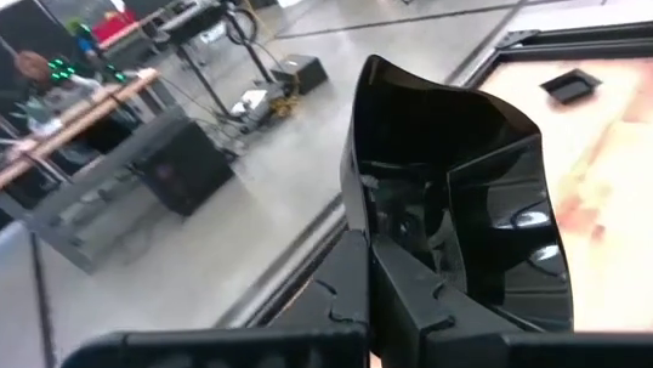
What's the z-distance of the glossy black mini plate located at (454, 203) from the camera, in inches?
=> Approximately 6.1 in.
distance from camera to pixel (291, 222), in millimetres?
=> Approximately 2159 mm.
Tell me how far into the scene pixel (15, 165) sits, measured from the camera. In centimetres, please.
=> Somewhere near 233.5 cm.
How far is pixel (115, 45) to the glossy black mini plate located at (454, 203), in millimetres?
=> Just about 3862 mm.
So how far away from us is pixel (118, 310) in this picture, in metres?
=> Pixel (118, 310) sits about 2.261 m away.
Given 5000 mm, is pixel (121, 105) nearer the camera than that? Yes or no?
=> yes
